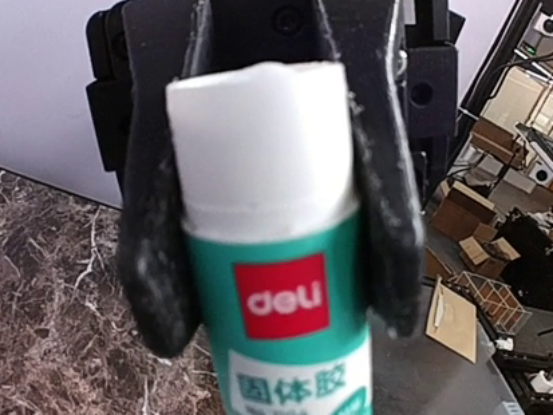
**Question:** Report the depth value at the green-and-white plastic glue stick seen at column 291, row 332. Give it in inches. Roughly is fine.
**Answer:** 2

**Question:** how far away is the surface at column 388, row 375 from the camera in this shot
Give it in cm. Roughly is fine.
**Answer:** 62

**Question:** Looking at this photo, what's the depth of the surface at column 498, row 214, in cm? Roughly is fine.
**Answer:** 363

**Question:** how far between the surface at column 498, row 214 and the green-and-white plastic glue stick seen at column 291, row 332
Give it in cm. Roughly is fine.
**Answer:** 406

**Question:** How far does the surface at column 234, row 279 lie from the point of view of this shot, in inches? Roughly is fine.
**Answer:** 2

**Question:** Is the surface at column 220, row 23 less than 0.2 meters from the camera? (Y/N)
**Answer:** Y

